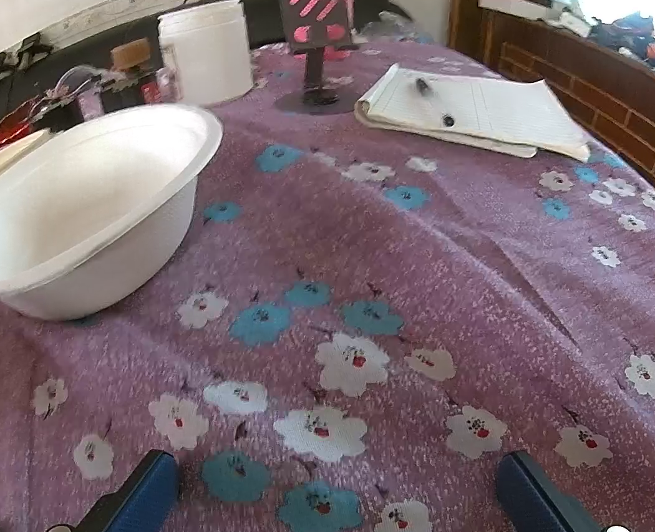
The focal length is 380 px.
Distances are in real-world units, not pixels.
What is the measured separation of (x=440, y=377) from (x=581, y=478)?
0.202 feet

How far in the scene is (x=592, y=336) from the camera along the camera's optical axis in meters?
0.132

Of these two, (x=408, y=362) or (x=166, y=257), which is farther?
(x=166, y=257)

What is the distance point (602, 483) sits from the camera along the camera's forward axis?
86mm

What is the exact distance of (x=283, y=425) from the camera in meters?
0.110

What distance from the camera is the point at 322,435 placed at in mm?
107

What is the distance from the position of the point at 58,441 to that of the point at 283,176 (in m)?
0.173

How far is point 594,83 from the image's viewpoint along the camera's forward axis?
0.693 m

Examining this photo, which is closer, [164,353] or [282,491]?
[282,491]

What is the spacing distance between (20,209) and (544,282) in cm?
28.2

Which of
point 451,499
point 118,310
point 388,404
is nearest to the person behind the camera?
point 451,499

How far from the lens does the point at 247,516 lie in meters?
0.090

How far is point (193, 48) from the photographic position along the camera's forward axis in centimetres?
29.6

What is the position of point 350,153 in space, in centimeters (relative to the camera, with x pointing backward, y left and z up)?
(-24.0, -1.4, 7.3)

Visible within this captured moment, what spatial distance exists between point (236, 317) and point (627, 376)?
16.2 centimetres

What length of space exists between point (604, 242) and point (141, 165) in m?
0.261

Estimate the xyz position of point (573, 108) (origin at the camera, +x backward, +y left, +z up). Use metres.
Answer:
(-0.787, -0.619, 0.445)

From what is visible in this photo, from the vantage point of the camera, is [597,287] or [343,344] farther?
[597,287]

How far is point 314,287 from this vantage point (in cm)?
15.2

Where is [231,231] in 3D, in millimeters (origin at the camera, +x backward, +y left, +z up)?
(-182, 46, 18)

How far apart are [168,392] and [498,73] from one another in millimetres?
1389

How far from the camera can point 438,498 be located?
0.300ft

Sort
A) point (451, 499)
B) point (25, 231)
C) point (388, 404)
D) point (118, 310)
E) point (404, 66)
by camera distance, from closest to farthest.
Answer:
1. point (451, 499)
2. point (388, 404)
3. point (118, 310)
4. point (25, 231)
5. point (404, 66)
